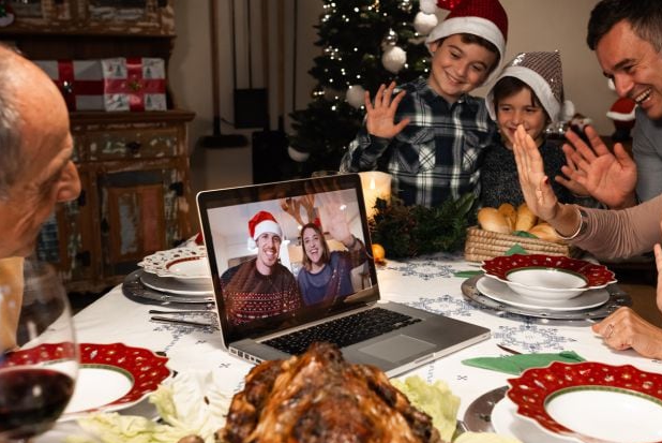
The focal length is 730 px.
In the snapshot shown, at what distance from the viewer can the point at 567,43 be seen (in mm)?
5963

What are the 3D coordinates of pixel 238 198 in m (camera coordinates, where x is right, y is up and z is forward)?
(-0.19, 0.04, 1.53)

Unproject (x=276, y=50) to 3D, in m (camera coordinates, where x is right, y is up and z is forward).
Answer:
(-0.44, 1.41, 6.27)

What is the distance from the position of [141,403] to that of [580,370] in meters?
0.76

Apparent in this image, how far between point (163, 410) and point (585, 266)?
52.7 inches

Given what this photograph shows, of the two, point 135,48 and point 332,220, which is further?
point 135,48

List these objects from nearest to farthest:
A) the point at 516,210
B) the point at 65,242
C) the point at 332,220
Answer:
the point at 332,220
the point at 516,210
the point at 65,242

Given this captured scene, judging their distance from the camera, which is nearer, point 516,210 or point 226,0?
point 516,210

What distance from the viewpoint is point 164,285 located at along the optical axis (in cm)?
190

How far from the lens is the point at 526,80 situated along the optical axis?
333 centimetres

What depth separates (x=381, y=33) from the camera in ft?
16.8

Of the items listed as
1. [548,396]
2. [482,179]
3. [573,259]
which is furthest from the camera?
[482,179]

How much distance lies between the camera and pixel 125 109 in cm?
495

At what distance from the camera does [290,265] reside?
1605 mm

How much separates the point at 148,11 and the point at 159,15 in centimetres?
7

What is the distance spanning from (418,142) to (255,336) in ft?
6.97

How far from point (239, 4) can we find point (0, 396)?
5568 millimetres

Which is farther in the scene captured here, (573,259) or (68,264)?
(68,264)

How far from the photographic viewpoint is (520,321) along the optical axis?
1.78 m

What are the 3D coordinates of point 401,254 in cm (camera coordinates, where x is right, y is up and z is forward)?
(23, -11, 233)

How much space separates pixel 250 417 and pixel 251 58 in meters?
5.40

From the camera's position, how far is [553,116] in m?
3.42

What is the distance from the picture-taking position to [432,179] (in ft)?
11.4
